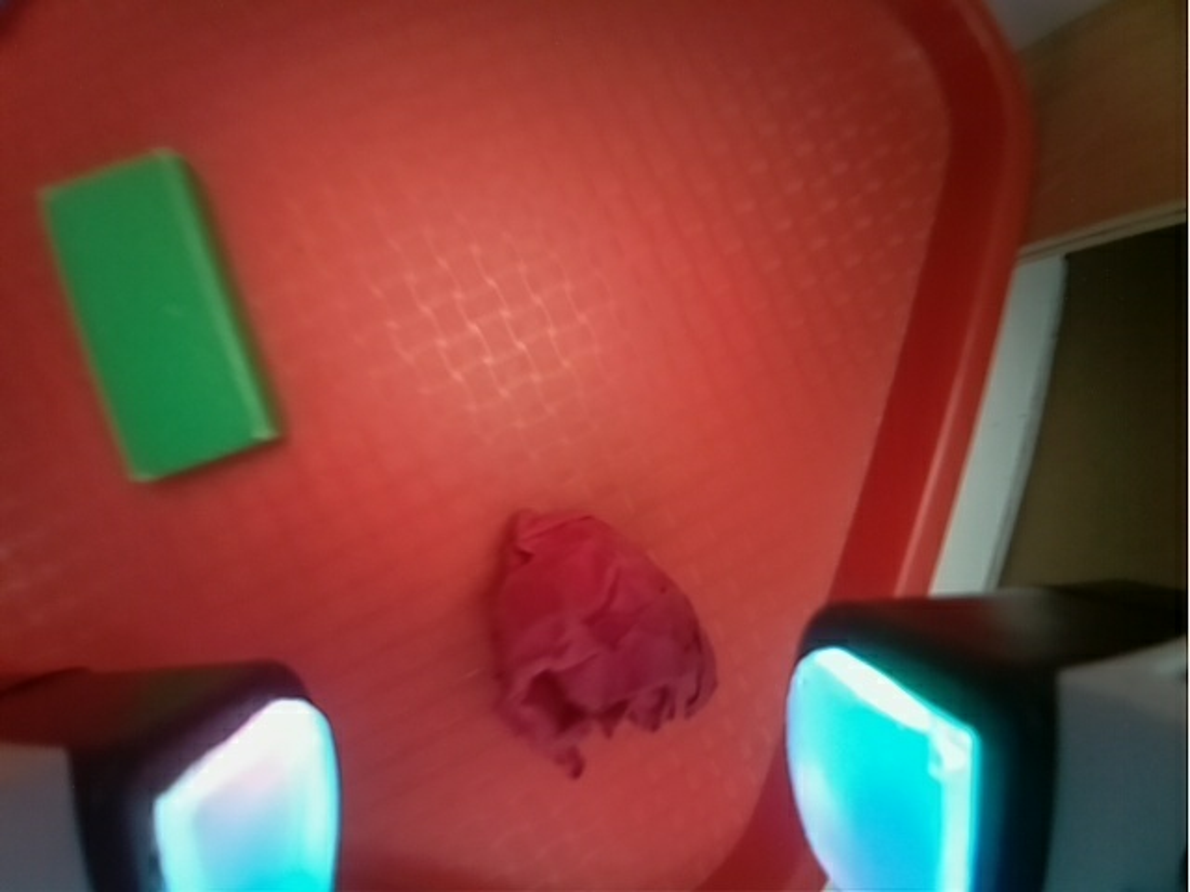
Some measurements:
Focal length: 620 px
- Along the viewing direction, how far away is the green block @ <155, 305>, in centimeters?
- Roughly 11.3 cm from the viewpoint.
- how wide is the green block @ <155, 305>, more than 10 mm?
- yes
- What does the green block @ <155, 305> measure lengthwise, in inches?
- 2.4 in.
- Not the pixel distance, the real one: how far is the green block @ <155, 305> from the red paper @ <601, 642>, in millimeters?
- Best guess: 105 mm.
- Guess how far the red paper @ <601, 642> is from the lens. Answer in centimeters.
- 10.7 cm or so.
